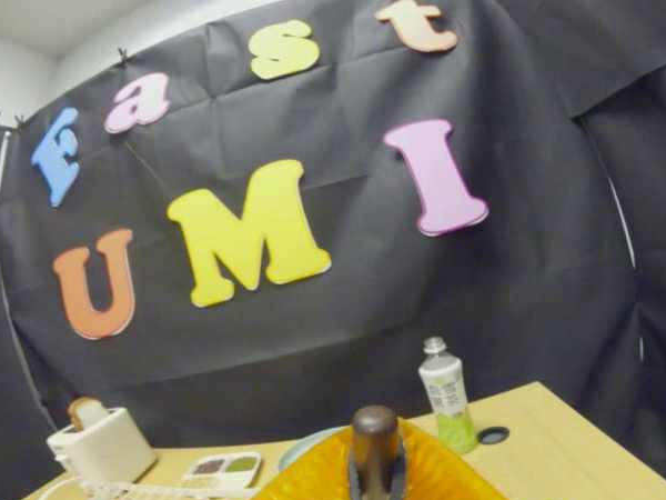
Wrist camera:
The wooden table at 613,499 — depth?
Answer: roughly 19.1 cm
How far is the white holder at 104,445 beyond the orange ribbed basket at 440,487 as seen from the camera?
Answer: roughly 40.4 cm
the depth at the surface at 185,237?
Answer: roughly 81.0 cm
